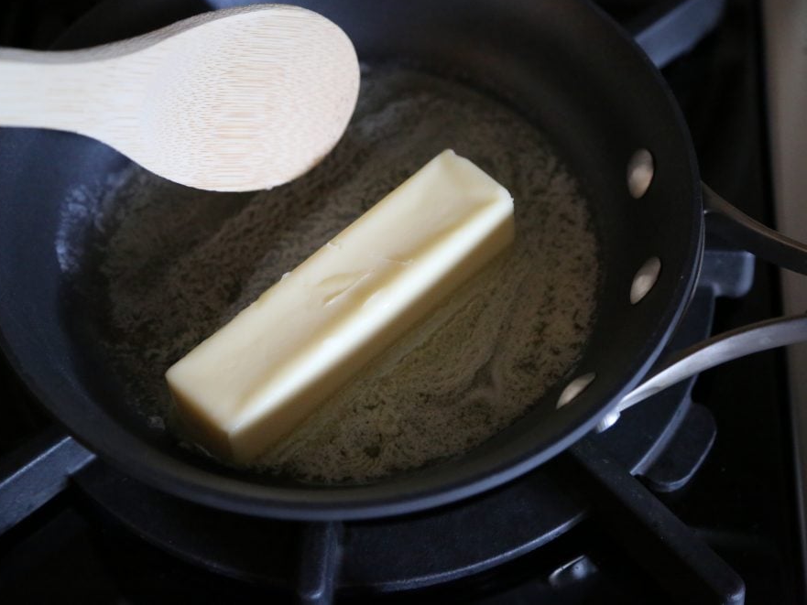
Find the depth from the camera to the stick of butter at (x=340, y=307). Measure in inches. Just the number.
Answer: 14.6
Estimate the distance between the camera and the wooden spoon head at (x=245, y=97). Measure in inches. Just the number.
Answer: 15.7
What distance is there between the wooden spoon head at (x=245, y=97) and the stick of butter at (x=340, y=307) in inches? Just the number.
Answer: 2.8
